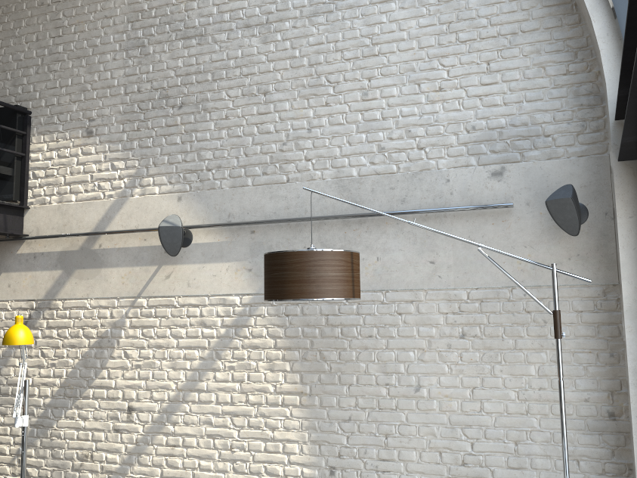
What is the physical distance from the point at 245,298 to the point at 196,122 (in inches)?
55.9

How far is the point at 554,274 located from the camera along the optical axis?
370 centimetres

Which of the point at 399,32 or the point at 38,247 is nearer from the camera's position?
the point at 399,32

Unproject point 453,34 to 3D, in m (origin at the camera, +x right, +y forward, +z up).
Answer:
(0.91, 4.43, 1.38)

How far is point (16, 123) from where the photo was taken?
570 cm

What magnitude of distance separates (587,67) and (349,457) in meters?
2.93

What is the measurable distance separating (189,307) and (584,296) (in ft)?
9.09

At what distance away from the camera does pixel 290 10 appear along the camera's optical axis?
4922mm

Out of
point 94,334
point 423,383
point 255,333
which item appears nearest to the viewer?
point 423,383

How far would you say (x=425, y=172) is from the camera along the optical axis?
4.42 metres

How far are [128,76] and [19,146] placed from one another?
3.78 feet

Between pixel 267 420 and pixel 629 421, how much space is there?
2320mm

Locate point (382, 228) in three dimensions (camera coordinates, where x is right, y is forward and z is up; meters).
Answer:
(0.43, 4.50, 0.07)

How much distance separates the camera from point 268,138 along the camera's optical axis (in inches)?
193

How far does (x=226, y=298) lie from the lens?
4.91 m

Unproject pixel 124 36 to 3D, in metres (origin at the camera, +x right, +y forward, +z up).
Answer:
(-1.59, 5.49, 1.66)

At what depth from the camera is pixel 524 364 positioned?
4084 millimetres

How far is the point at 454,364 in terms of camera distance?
4.25 m

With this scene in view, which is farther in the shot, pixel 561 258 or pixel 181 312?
pixel 181 312

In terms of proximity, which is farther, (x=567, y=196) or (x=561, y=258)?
(x=561, y=258)

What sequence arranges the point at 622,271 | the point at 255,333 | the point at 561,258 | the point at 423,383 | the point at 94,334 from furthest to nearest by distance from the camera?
the point at 94,334 → the point at 255,333 → the point at 423,383 → the point at 561,258 → the point at 622,271

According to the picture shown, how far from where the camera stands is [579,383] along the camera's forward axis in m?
3.95

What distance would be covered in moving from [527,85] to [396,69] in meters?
0.90
